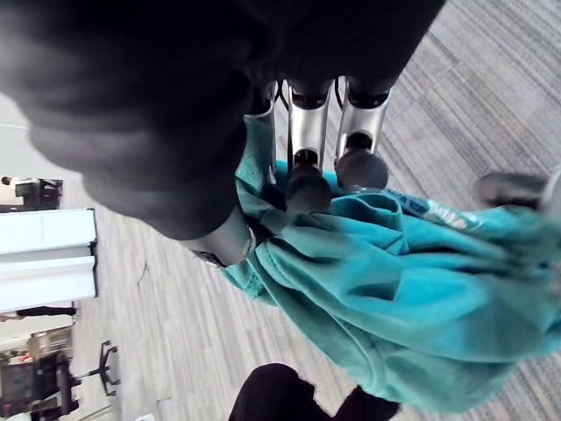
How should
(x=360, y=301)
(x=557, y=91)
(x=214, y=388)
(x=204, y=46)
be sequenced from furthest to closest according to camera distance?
(x=214, y=388) > (x=557, y=91) > (x=360, y=301) > (x=204, y=46)

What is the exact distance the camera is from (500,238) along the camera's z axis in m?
0.16

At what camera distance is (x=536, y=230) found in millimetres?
162

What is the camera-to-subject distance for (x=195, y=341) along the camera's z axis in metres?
1.47

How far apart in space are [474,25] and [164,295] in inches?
72.49

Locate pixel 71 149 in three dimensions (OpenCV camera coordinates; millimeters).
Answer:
(-43, -17, 60)

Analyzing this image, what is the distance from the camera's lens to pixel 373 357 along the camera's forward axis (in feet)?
0.41

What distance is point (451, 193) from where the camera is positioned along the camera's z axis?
0.58m

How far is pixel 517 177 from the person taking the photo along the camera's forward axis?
20.17 inches

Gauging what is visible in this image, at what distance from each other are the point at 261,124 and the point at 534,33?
2.298 ft

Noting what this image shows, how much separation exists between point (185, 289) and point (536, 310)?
62.75 inches

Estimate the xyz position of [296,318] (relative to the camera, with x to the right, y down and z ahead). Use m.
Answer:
(0.013, 0.043, 0.127)

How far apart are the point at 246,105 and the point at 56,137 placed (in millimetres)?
42

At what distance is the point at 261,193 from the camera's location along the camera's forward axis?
12.8cm

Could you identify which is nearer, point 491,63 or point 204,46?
point 204,46

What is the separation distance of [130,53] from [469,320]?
4.70 inches

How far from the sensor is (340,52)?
6.1 cm

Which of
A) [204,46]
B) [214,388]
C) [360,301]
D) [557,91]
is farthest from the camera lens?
[214,388]

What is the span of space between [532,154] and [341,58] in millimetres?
641

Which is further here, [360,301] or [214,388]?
[214,388]

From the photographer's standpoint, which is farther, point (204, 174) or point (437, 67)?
point (437, 67)

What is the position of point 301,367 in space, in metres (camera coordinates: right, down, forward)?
(0.109, 0.462, 0.901)

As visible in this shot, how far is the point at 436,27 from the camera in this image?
2.039 feet
